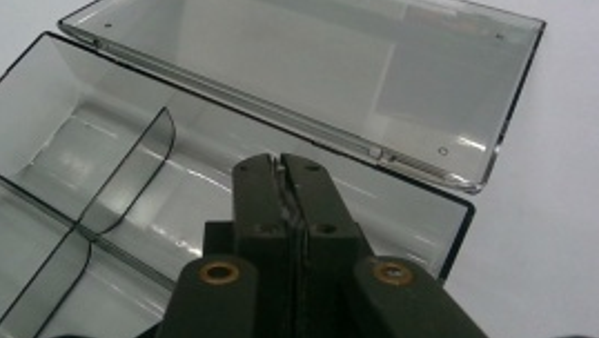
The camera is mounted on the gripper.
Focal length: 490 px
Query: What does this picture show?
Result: It shows a dark gripper in front of an open, see-through plastic case with compartments.
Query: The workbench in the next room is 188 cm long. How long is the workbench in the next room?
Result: 188 cm
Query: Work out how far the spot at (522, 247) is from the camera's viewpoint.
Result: 18.6 centimeters.
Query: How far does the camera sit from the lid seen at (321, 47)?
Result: 23.8 centimeters.
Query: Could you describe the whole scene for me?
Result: A clear, smoky-looking plastic case with thin dividers sits open on a pale surface, with its flat transparent lid tilted back behind it. In front of it, a dark two-jawed gripper with brass-coloured rings at its joints points toward the case.
